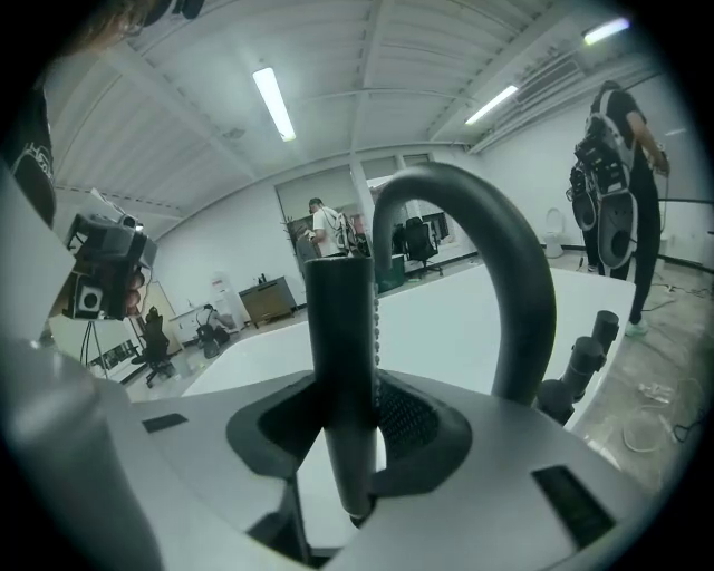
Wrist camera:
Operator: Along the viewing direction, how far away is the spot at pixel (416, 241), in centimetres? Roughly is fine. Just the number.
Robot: 305
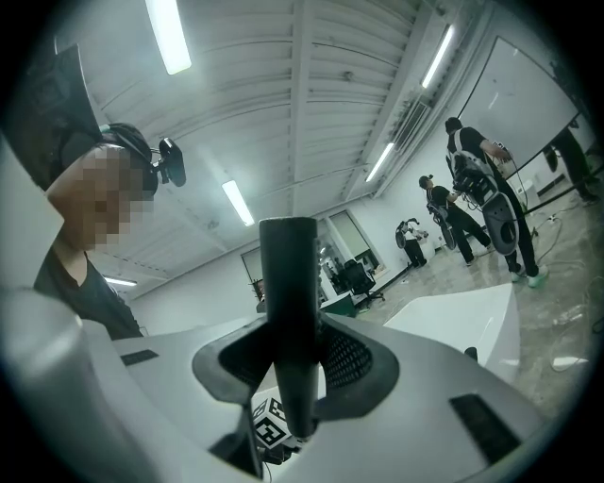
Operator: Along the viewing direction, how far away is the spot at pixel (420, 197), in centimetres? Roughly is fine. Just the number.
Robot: 303
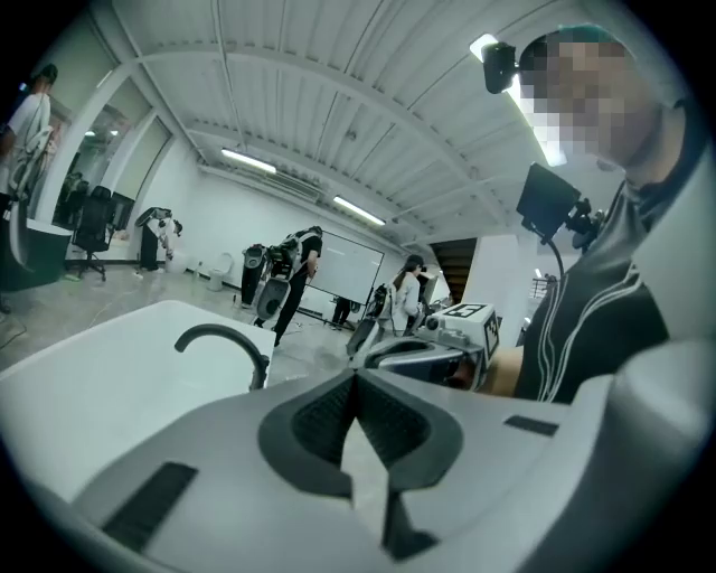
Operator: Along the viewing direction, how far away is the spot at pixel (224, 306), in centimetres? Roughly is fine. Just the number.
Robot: 244
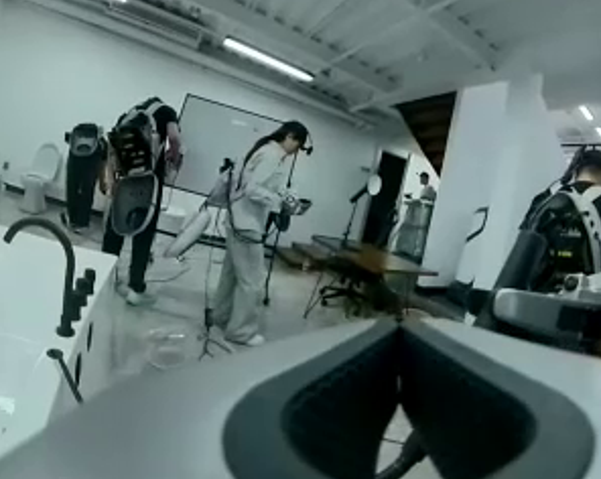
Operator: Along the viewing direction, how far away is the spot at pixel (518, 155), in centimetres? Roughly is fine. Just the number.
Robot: 190
